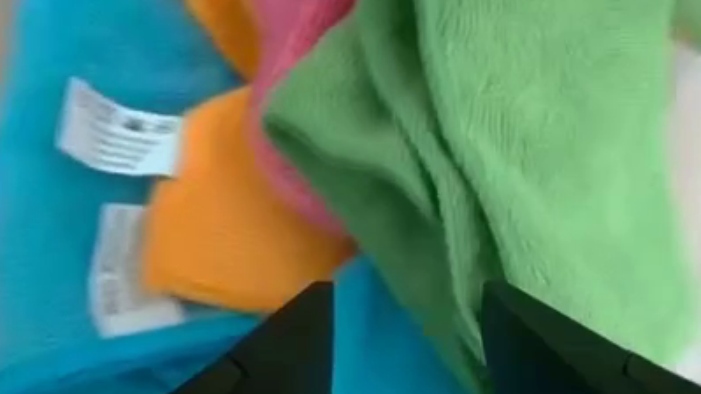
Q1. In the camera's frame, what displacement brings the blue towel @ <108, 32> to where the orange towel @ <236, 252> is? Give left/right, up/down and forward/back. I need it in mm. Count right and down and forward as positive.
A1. [38, 62, -5]

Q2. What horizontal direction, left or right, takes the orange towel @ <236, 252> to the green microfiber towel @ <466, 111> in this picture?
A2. right

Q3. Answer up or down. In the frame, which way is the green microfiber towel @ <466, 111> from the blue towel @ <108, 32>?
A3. down

